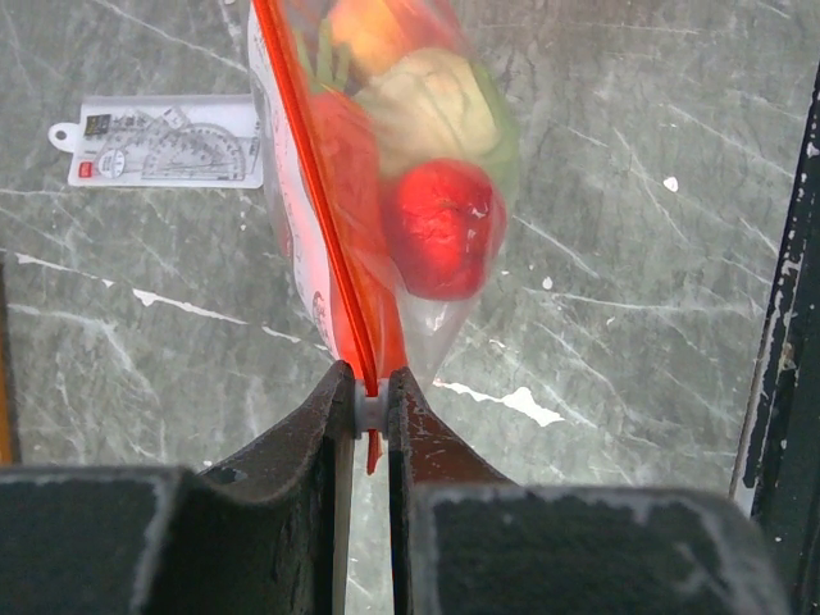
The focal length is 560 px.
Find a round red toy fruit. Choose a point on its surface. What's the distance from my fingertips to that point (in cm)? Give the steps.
Where the fingertips would meet: pixel (375, 376), depth ~ 14.9 cm
Round red toy fruit: pixel (440, 226), depth ~ 22.0 cm
Ahead = object depth - fingertip depth = 22.0 - 14.9 = 7.1 cm
Right of the fingertips ~ 2.3 cm
Down from the fingertips ~ -5.1 cm
Total distance = sqrt(ahead**2 + right**2 + down**2) = sqrt(7.1**2 + 2.3**2 + (-5.1)**2) = 9.0 cm
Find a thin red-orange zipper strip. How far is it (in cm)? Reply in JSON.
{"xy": [337, 249], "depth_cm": 15.5}
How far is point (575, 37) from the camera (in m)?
0.403
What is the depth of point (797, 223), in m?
0.348
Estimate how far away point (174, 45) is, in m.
0.467
